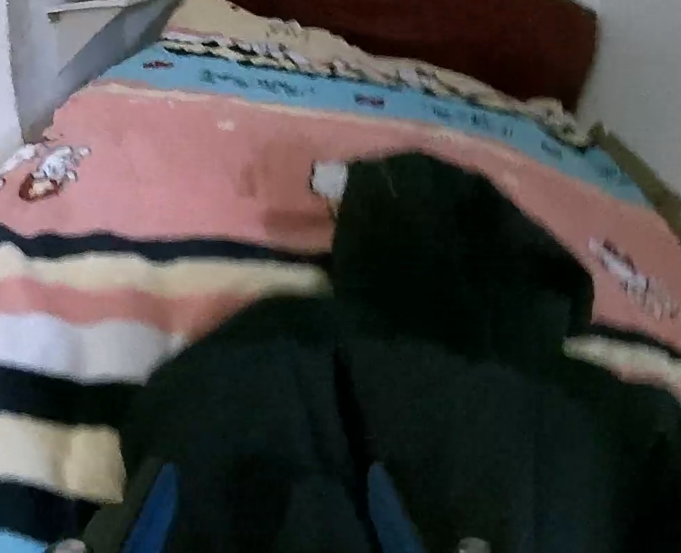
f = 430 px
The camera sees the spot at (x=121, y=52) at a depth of 111.3 centimetres.
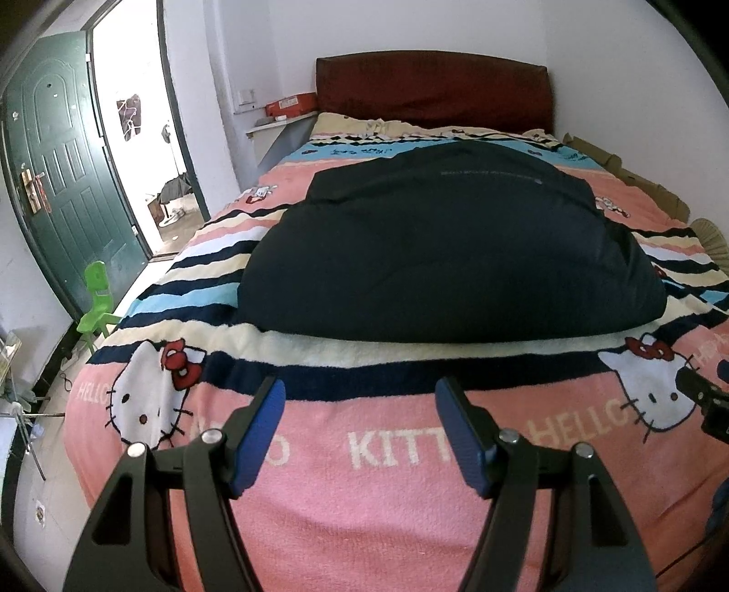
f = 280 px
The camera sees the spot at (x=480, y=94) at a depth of 117.5 centimetres.
